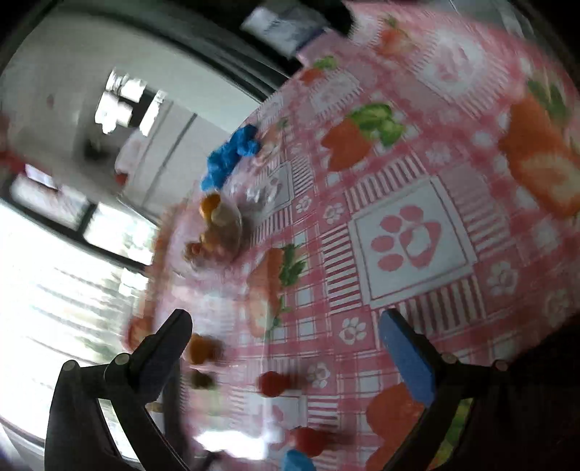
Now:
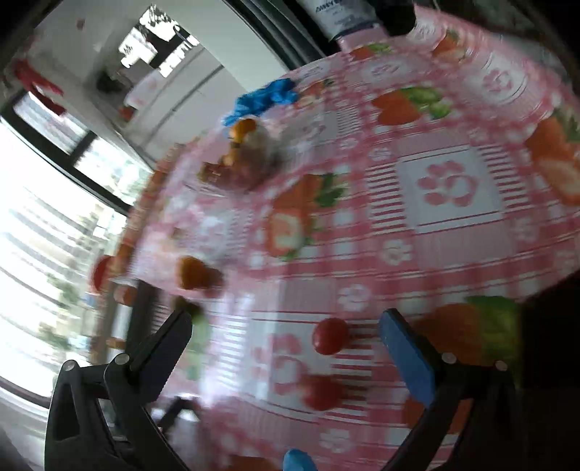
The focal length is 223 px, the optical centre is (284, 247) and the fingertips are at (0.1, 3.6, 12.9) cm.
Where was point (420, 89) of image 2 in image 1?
[369, 108]
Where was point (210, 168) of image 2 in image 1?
[192, 249]
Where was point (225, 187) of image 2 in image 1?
[207, 268]
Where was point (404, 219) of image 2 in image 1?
[359, 294]
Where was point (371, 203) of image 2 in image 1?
[328, 278]
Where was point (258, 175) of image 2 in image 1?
[234, 248]
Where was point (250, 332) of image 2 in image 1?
[248, 401]
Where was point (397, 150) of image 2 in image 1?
[349, 204]
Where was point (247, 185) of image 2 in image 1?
[226, 261]
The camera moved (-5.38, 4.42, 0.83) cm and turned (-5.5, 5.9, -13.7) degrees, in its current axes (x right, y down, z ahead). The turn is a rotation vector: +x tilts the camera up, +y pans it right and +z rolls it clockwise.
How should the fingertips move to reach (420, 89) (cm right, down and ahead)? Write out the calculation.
Match in image 1: (369, 108)
Lens distortion: too large to triangulate
Estimated depth ≈ 17.0 cm
Right of the camera ≈ 15.5 cm
Down from the camera ≈ -18.0 cm
Offset = (right, down, depth) - fingertips = (15.5, -18.0, 17.0) - (0.1, 3.6, 12.9) = (15.4, -21.6, 4.1) cm
Between the fingers? no
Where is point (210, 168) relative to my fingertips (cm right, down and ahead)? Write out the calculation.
Match in image 1: (192, 249)
Lens distortion: small
With the camera's turn undone = (192, 249) rotated by (5.5, -5.9, 13.7) degrees = (168, 201)
Disparity in x = 168 - 210 = -42 px
Pixels from centre = 168 - 284 = -116 px
Depth = (focal length × move right - pixels from centre × move ahead) / disparity = (223 × (-5.38) - (-116) × 0.83) / (-42) = (-1199.74 - (-96.28)) / (-42) = -1103.46 / (-42) = 26.3 cm
Right of the camera ≈ -9.4 cm
Down from the camera ≈ -10.1 cm
Offset = (right, down, depth) - fingertips = (-9.4, -10.1, 26.3) - (0.1, 3.6, 12.9) = (-9.5, -13.7, 13.4) cm
Between the fingers? no
